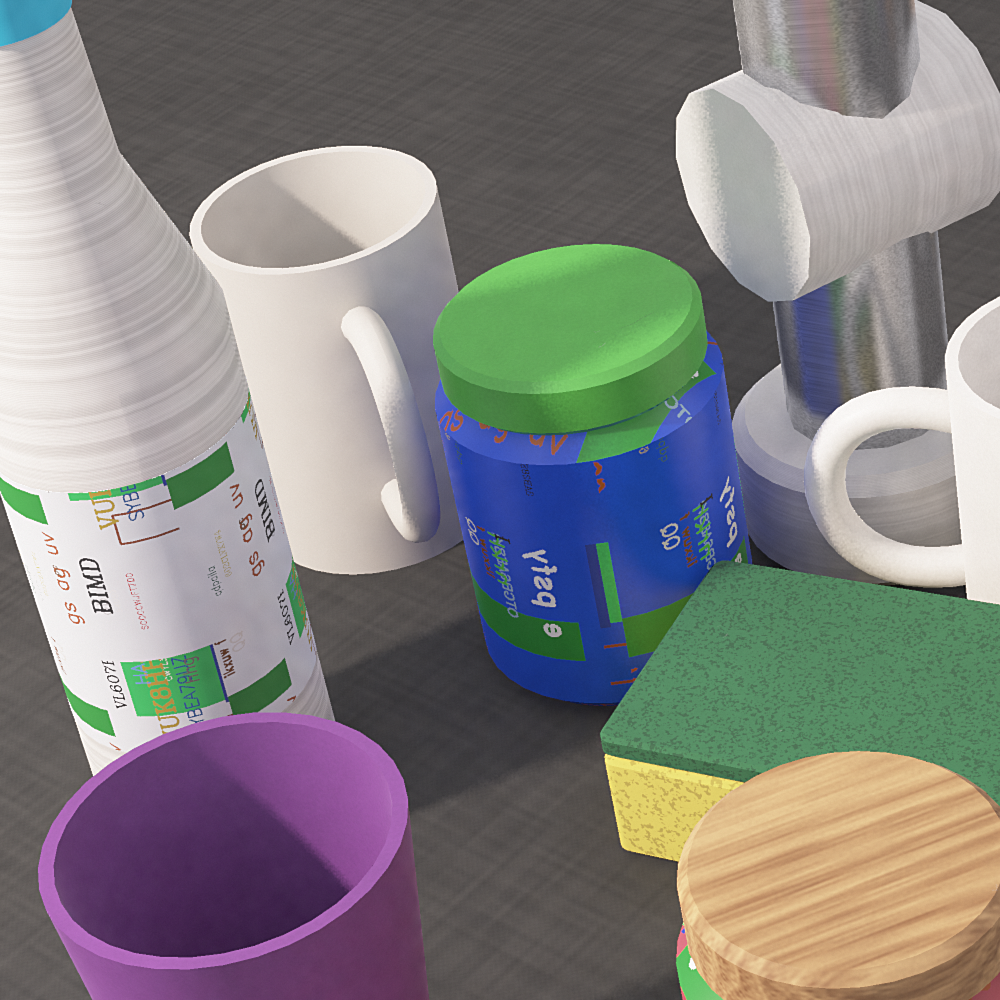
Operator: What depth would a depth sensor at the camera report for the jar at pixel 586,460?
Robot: 662 millimeters
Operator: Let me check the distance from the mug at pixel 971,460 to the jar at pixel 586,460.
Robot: 89 millimeters
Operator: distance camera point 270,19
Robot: 1077 millimeters
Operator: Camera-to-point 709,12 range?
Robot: 1020 millimeters
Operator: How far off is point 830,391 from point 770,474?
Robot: 27 millimeters
